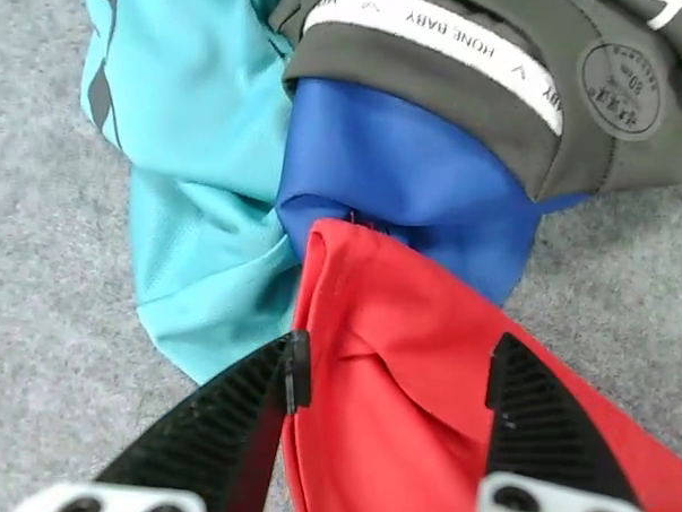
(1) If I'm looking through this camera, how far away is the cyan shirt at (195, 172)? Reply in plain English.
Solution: Estimated at 17 centimeters.
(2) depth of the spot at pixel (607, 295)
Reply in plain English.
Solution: About 21 centimeters.
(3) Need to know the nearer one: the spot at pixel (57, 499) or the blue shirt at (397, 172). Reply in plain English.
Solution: I'd say the spot at pixel (57, 499).
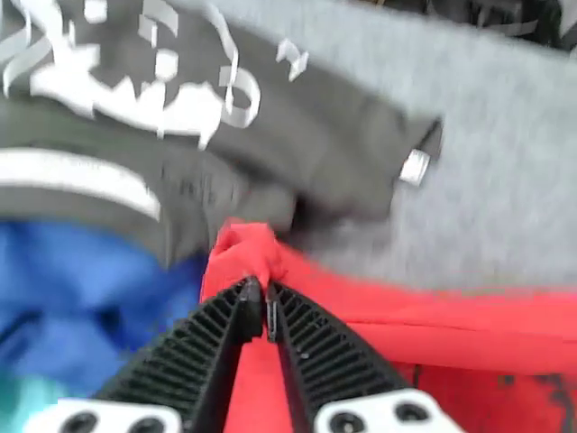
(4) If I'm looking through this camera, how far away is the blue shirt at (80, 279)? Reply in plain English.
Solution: Estimated at 18 centimeters.
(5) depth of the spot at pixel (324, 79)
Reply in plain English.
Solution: About 26 centimeters.
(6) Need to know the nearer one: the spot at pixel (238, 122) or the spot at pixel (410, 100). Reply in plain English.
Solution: I'd say the spot at pixel (238, 122).
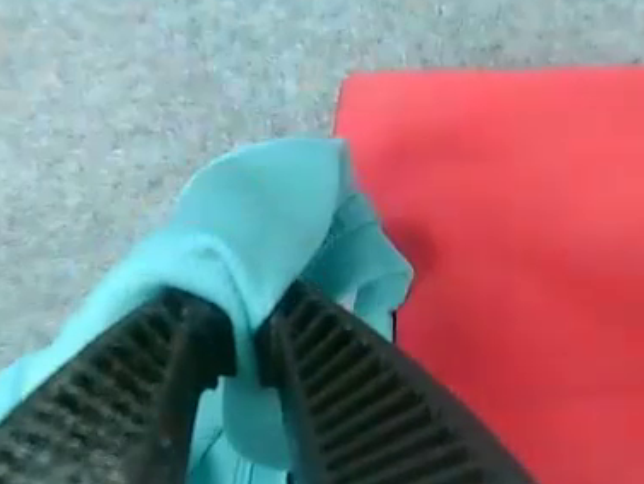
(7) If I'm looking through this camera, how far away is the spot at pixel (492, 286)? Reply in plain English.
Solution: Estimated at 21 centimeters.
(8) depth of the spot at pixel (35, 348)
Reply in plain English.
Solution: About 24 centimeters.
